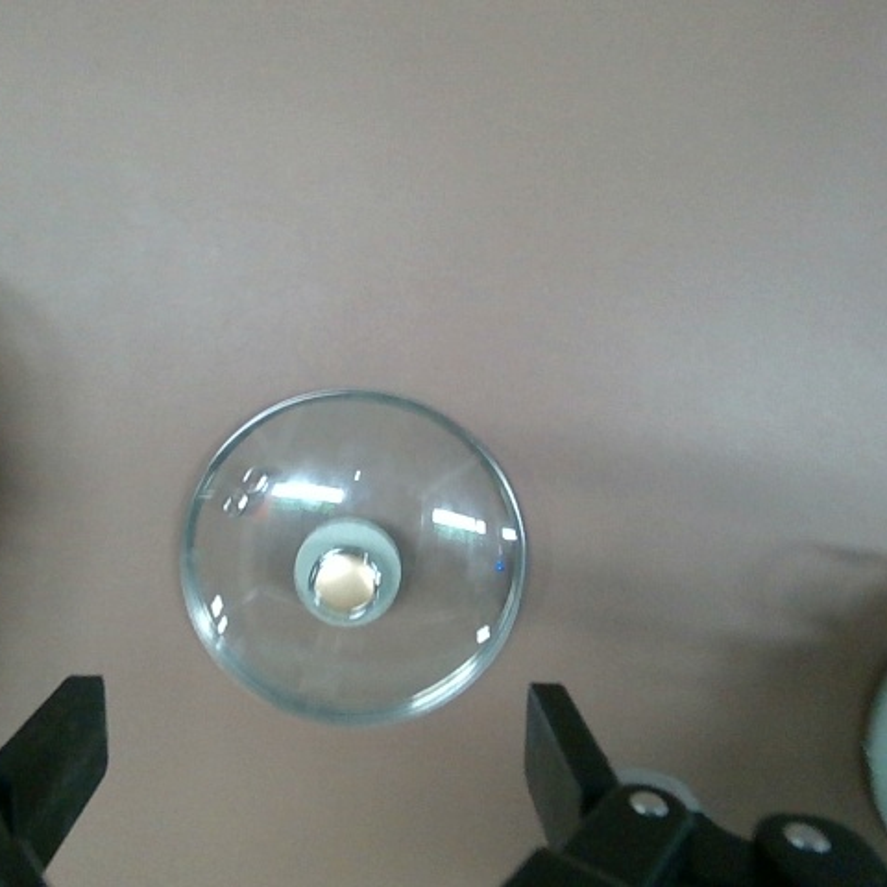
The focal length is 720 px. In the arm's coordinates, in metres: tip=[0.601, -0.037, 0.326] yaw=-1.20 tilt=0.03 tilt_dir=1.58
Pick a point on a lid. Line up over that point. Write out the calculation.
Lid: at (353, 553)
Spot straight below the gripper: (360, 502)
Gap right in the image ~ -0.004 m
Gap up in the image ~ -0.029 m
Image right, in the arm's axes = (cos(yaw), sin(yaw)) = (cos(-1.20), sin(-1.20)) = (0.362, -0.932)
Image up, in the arm's axes = (-sin(yaw), cos(yaw)) = (0.932, 0.362)
Move = gap right * image right + gap up * image up = -0.004 * (0.362, -0.932) + (-0.029) * (0.932, 0.362) = (-0.028, -0.007) m
New position = tip + move = (0.601, -0.037) + (-0.028, -0.007) = (0.573, -0.044) m
Length of the move = sqrt((-0.028)**2 + (-0.007)**2) = 0.029 m
Lined up already (within 0.02 m)? 0.029 >= 0.02, so no
